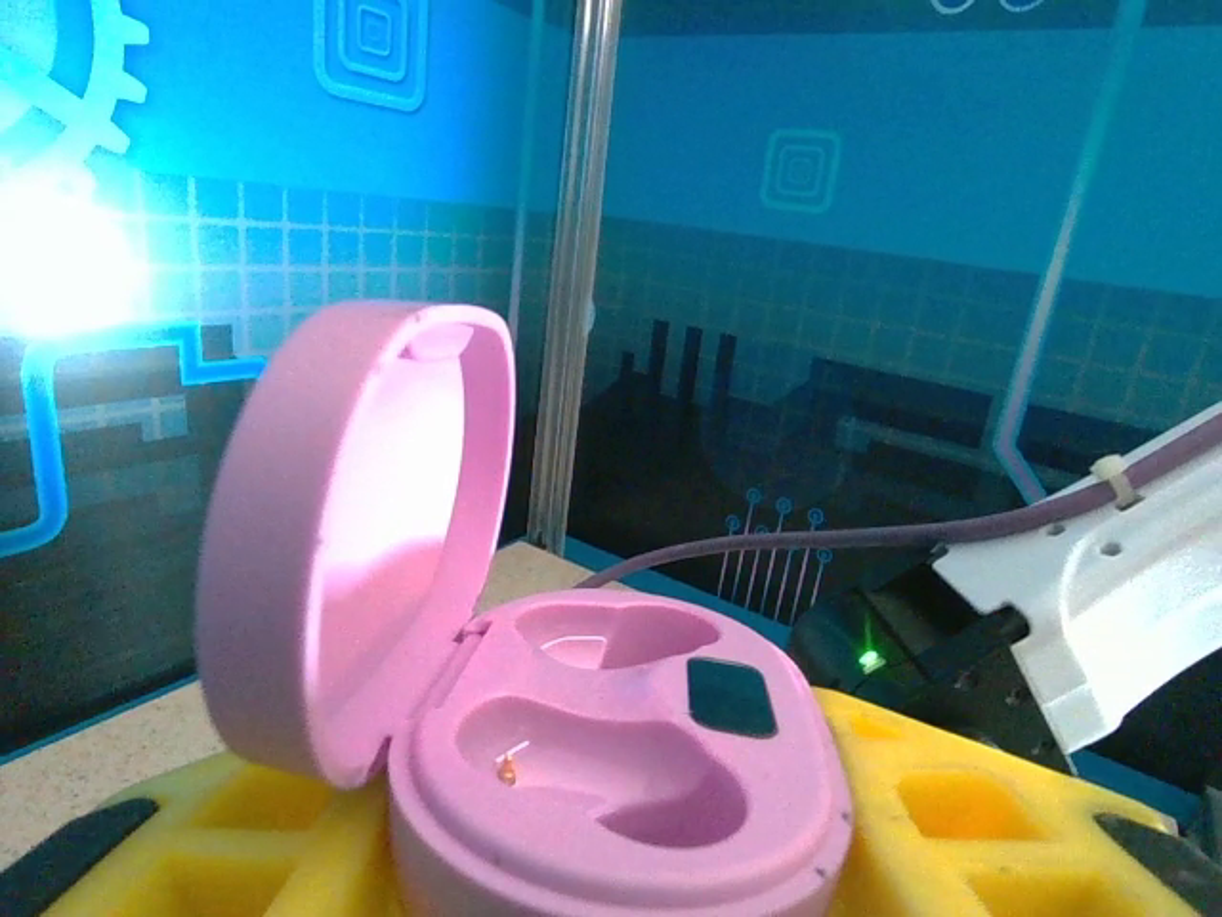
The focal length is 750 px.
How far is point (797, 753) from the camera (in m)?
0.065
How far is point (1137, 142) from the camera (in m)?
0.579
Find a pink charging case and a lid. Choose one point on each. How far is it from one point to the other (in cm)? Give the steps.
Pink charging case: pixel (592, 753), depth ≈ 6.7 cm
Lid: pixel (298, 682), depth ≈ 4.8 cm
Offset in the image plane ≈ 2.2 cm
Depth offset = 6.7 - 4.8 = 1.9 cm
Total distance = √(offset in the image plane² + depth offset²) = √(2.2² + 1.9²) = 2.9 cm
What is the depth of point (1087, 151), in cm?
59.8
